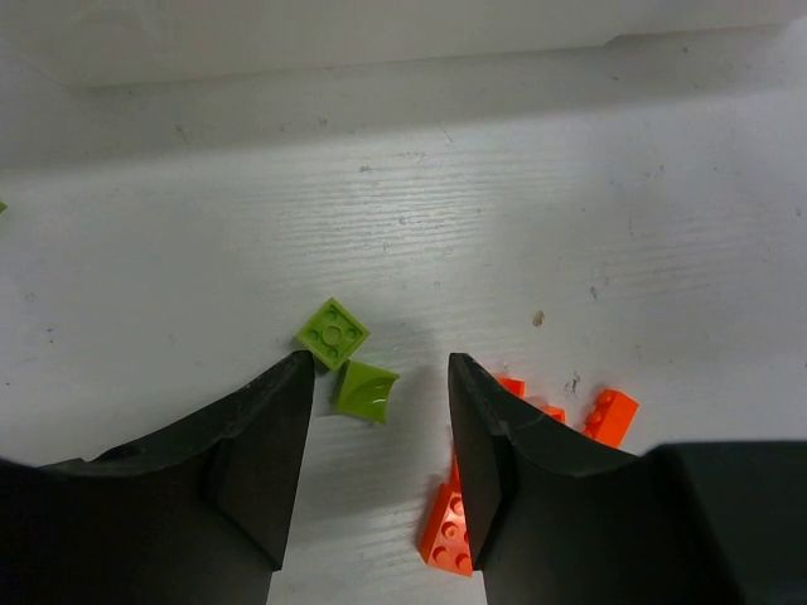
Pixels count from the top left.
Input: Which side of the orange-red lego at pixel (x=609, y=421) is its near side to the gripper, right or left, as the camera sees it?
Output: left
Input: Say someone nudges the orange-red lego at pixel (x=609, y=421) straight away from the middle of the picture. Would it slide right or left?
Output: right
